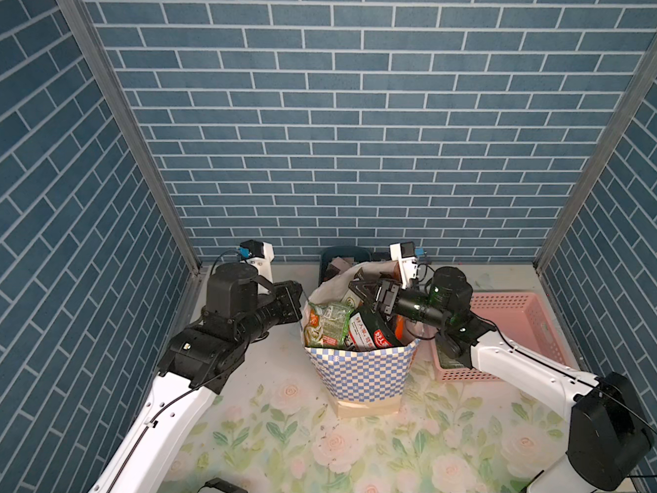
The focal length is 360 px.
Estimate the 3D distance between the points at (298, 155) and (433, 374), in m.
0.693
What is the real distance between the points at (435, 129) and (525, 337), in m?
0.648
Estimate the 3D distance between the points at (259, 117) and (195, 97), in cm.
14.9
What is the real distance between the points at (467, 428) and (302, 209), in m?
0.761
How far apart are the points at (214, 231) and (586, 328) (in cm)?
116.5
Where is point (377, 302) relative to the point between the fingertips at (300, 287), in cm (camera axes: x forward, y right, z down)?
-1.3, 14.6, 2.7
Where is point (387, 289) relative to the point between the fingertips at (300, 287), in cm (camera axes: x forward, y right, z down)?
-1.9, 16.3, 0.3
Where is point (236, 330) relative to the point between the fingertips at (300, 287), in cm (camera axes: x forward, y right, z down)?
-20.3, -5.7, 6.2
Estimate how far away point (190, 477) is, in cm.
81.2
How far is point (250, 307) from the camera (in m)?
0.508
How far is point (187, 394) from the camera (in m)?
0.429
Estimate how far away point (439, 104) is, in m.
0.877
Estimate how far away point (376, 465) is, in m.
0.829
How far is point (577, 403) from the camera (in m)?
0.459
